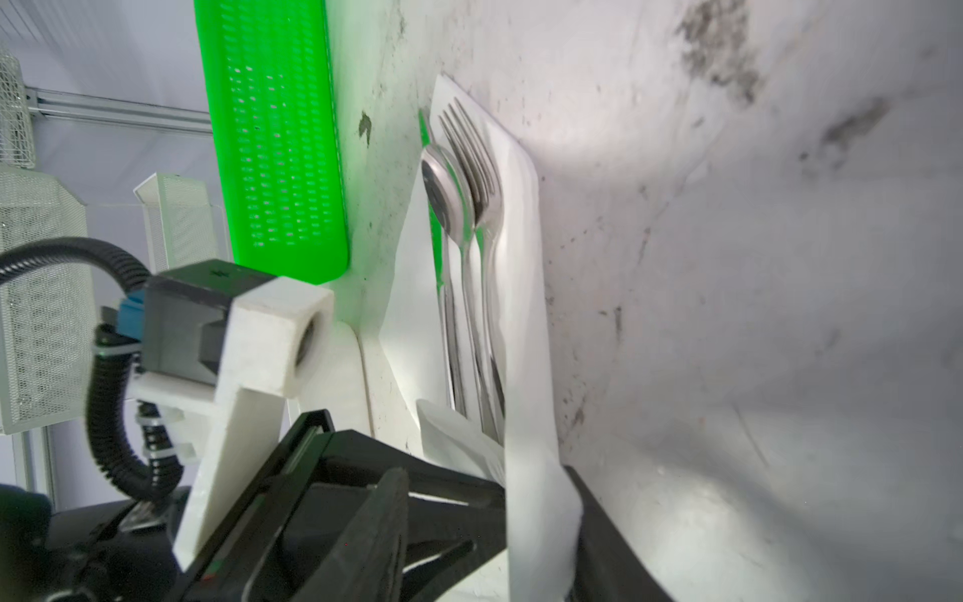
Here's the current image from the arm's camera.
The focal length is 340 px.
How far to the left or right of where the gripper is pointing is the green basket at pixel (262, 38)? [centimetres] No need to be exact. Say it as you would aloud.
Left by seventeen centimetres.

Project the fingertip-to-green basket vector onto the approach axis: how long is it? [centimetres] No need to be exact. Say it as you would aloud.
Twenty-eight centimetres.

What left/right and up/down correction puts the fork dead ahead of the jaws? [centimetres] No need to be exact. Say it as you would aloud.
Left by zero centimetres, then up by seven centimetres.

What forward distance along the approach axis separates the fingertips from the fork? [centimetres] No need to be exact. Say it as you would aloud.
Ten centimetres.

